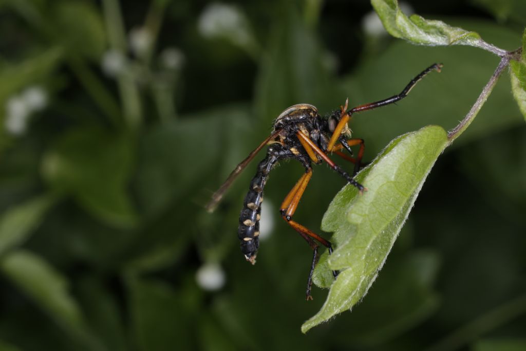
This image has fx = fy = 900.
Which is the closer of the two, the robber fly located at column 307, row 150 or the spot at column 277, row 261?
the robber fly located at column 307, row 150

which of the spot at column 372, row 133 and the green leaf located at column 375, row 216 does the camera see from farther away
the spot at column 372, row 133

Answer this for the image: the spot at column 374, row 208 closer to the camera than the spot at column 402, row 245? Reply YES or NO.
YES

